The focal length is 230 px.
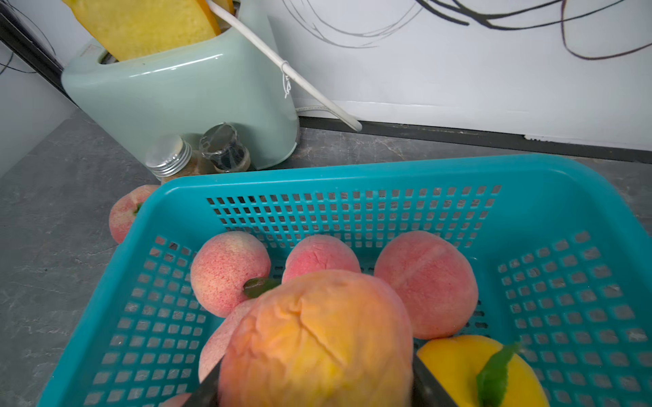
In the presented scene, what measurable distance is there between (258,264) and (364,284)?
152mm

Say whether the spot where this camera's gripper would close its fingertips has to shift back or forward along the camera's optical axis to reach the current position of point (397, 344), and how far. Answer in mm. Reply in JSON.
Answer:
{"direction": "back", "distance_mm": 24}

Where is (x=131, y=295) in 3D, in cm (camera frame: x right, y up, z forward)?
(-14.9, -6.9, 18.1)

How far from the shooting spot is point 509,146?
31.1 centimetres

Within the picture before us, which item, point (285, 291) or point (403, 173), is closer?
point (285, 291)

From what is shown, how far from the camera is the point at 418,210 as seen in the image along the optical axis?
0.198 meters

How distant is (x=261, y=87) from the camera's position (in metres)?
0.246

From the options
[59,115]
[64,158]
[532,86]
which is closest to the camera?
[532,86]

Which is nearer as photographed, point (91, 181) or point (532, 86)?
point (532, 86)

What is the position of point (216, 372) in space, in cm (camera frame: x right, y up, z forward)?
(-3.6, -5.6, 8.0)

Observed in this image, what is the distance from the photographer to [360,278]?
83mm

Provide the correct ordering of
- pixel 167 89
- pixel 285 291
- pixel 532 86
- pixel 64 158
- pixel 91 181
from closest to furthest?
pixel 285 291, pixel 167 89, pixel 532 86, pixel 91 181, pixel 64 158

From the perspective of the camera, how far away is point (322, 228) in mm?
229

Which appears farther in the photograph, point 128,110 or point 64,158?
point 64,158

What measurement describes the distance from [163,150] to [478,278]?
33.1cm

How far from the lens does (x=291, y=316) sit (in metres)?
0.070

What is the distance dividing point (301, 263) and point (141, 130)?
0.240 metres

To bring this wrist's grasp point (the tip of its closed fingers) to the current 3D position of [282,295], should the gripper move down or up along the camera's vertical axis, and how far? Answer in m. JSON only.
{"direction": "up", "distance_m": 0.021}

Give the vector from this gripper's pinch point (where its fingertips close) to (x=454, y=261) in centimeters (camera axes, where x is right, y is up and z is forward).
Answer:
(10.1, 0.9, 7.6)

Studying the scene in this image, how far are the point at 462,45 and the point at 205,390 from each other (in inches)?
15.04

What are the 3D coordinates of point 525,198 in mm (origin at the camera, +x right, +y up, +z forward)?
(158, 3, 173)

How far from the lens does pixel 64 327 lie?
0.908 feet

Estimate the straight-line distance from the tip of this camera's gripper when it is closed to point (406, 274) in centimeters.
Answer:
10.4

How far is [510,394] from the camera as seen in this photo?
5.13 inches

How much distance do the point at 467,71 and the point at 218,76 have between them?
12.03 inches

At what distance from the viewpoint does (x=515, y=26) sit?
10.03 inches

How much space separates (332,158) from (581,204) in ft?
0.813
